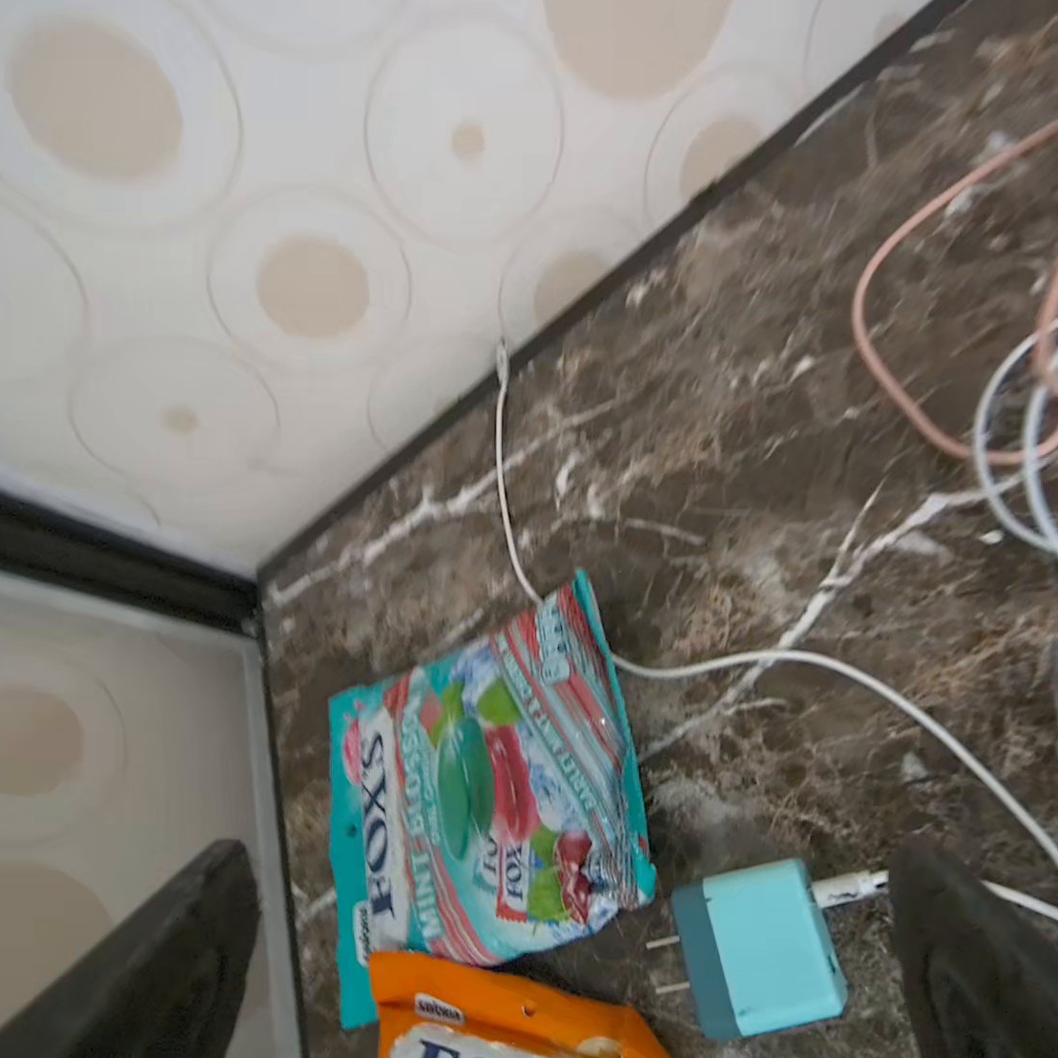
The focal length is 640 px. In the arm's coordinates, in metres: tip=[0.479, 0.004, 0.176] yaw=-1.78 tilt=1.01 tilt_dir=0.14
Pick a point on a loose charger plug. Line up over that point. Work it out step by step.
Loose charger plug: pixel (757, 945)
Going straight down, the gripper lands at: (783, 861)
Offset right in the picture ≈ -0.012 m
Offset up in the picture ≈ -0.022 m
Picture right, in the arm's axes = (cos(yaw), sin(yaw)) = (cos(-1.78), sin(-1.78)) = (-0.208, -0.978)
Picture up, in the arm's axes = (-sin(yaw), cos(yaw)) = (0.978, -0.208)
Move = offset right · picture right + offset up · picture up = -0.012 · (-0.208, -0.978) + (-0.022) · (0.978, -0.208) = (-0.019, 0.016) m
Goal = tip + move = (0.479, 0.004) + (-0.019, 0.016) = (0.460, 0.020) m
Length of the move = √((-0.019)² + 0.016²) = 0.025 m
Lined up before the move (within 0.02 m)? 0.025 ≥ 0.02, so no
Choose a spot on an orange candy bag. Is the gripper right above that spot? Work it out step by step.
Orange candy bag: pixel (509, 1038)
Going straight down, the gripper lands at: (783, 861)
Offset right in the picture ≈ -0.108 m
Offset up in the picture ≈ -0.054 m
Picture right, in the arm's axes = (cos(yaw), sin(yaw)) = (cos(-1.78), sin(-1.78)) = (-0.208, -0.978)
Picture up, in the arm's axes = (-sin(yaw), cos(yaw)) = (0.978, -0.208)
Move = offset right · picture right + offset up · picture up = -0.108 · (-0.208, -0.978) + (-0.054) · (0.978, -0.208) = (-0.030, 0.117) m
Goal = tip + move = (0.479, 0.004) + (-0.030, 0.117) = (0.449, 0.121) m
Length of the move = √((-0.030)² + 0.117²) = 0.121 m
Lined up (within 0.02 m)? 0.121 ≥ 0.02, so no
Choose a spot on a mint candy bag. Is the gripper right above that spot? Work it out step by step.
Mint candy bag: pixel (490, 780)
Going straight down, the gripper lands at: (783, 861)
Offset right in the picture ≈ -0.114 m
Offset up in the picture ≈ 0.029 m
Picture right, in the arm's axes = (cos(yaw), sin(yaw)) = (cos(-1.78), sin(-1.78)) = (-0.208, -0.978)
Picture up, in the arm's axes = (-sin(yaw), cos(yaw)) = (0.978, -0.208)
Move = offset right · picture right + offset up · picture up = -0.114 · (-0.208, -0.978) + 0.029 · (0.978, -0.208) = (0.052, 0.105) m
Goal = tip + move = (0.479, 0.004) + (0.052, 0.105) = (0.531, 0.109) m
Length of the move = √(0.052² + 0.105²) = 0.117 m
Lined up (within 0.02 m)? 0.117 ≥ 0.02, so no
